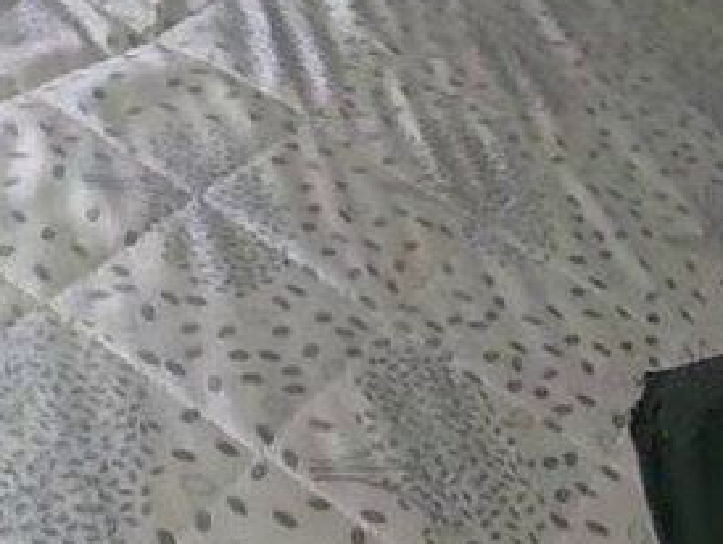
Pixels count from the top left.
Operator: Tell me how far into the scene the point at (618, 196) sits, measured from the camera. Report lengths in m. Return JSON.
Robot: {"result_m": 0.59}
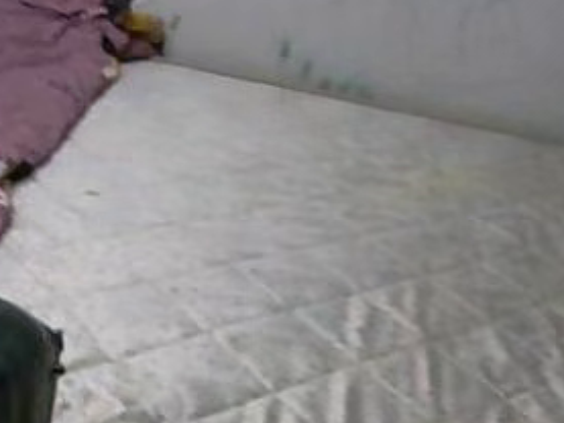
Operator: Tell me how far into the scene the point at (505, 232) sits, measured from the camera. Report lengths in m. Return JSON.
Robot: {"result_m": 1.04}
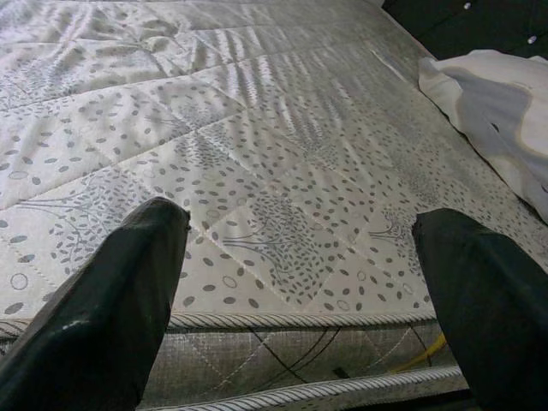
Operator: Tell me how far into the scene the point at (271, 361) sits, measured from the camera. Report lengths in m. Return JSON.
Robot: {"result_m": 0.25}
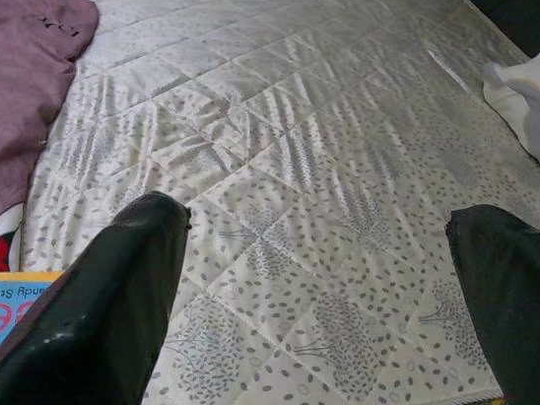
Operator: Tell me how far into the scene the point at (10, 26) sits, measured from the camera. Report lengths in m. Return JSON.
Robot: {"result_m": 0.63}
